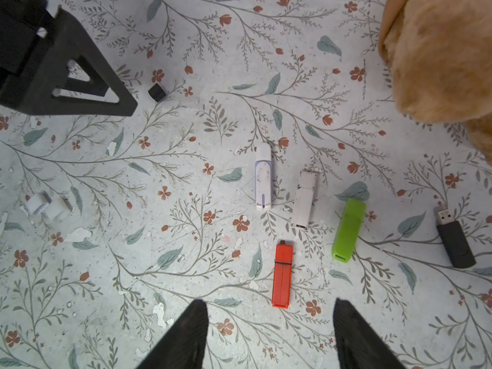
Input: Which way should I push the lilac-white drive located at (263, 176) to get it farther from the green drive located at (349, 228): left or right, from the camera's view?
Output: left
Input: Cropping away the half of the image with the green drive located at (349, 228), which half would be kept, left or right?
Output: left
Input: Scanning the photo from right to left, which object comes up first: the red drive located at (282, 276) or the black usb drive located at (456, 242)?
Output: the black usb drive
